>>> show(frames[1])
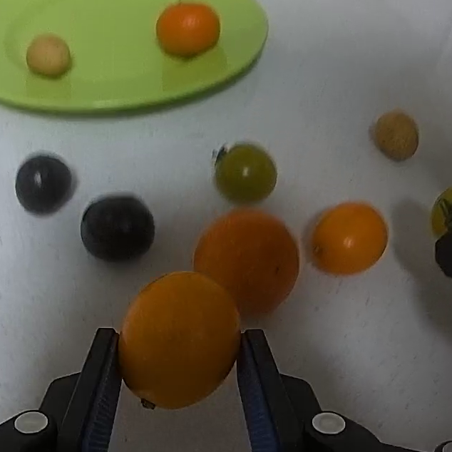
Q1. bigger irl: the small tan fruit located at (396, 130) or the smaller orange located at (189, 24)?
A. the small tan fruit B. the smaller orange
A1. B.

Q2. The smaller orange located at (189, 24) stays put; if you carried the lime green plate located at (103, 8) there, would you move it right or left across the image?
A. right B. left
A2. A.

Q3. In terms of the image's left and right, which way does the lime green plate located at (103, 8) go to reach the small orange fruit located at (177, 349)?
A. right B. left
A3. A.

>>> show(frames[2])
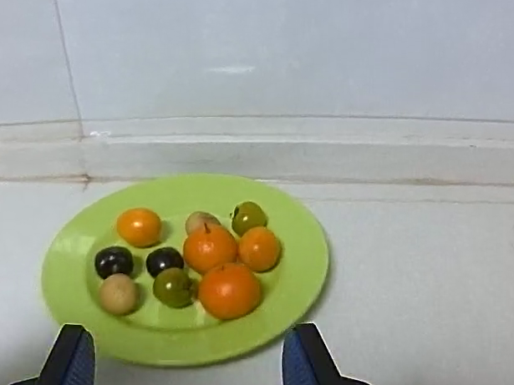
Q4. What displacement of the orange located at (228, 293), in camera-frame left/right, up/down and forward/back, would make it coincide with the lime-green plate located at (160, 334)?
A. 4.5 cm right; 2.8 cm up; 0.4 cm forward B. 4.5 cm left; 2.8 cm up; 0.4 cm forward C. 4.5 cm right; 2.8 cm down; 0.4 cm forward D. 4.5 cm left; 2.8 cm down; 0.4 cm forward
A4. D.

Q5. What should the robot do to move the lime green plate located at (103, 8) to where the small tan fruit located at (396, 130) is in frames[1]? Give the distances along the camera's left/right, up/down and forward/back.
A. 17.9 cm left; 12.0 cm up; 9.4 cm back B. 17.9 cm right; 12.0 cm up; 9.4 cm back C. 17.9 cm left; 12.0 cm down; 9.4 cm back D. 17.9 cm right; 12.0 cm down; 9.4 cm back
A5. D.

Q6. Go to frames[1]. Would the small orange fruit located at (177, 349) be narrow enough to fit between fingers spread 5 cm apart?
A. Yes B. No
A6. A.

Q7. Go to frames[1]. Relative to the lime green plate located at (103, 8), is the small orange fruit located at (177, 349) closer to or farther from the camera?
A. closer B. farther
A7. A.

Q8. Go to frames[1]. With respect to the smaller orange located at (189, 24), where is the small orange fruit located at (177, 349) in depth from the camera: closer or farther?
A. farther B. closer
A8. B.

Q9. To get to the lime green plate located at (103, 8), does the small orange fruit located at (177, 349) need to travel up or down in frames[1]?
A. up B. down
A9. A.

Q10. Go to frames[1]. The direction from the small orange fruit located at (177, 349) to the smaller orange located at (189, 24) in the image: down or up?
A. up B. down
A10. A.

